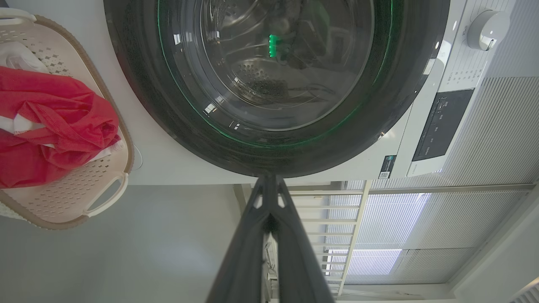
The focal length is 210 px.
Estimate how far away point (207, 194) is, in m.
1.256
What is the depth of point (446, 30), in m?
0.308
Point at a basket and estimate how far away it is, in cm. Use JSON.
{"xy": [53, 204], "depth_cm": 35.5}
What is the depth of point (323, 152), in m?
0.405
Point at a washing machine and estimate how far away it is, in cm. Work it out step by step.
Location: (311, 91)
Edges: (134, 92), (477, 92)
Size in the image = 477 - 134 = 343 px
True size ≈ 63.1 cm
Depth = focal length × true size / size in the image = 210 × 63.1 / 343 = 38.6 cm
